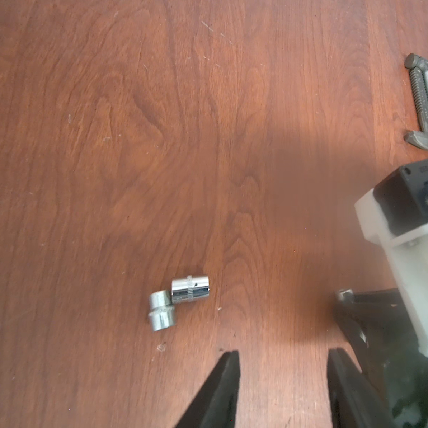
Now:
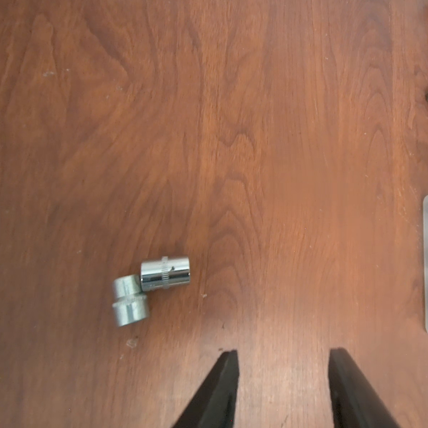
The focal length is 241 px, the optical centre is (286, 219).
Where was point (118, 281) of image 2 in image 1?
[153, 295]
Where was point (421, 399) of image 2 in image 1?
hidden
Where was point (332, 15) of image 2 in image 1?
[321, 78]
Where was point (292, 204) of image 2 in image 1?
[291, 231]
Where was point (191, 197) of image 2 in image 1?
[209, 227]
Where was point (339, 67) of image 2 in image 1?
[327, 119]
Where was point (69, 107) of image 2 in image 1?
[120, 162]
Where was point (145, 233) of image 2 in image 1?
[173, 257]
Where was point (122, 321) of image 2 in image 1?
[155, 327]
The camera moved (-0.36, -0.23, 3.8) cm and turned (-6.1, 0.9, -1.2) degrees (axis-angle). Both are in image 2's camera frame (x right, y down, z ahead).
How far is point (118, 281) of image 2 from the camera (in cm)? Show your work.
In image 1: (153, 295)
Lens distortion: small, but non-square pixels can throw off triangulation
Depth by eye ≈ 13.0 cm
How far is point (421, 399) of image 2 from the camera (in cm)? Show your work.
In image 1: hidden, so can't triangulate
Depth by eye ≈ 22.4 cm
